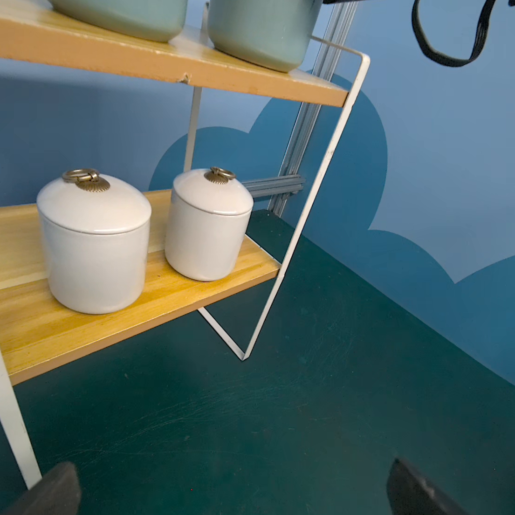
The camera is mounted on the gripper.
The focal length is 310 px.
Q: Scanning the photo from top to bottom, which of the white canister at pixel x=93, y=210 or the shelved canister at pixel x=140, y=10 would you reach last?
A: the white canister
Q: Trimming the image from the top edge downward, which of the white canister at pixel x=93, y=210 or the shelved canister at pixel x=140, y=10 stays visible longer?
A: the white canister
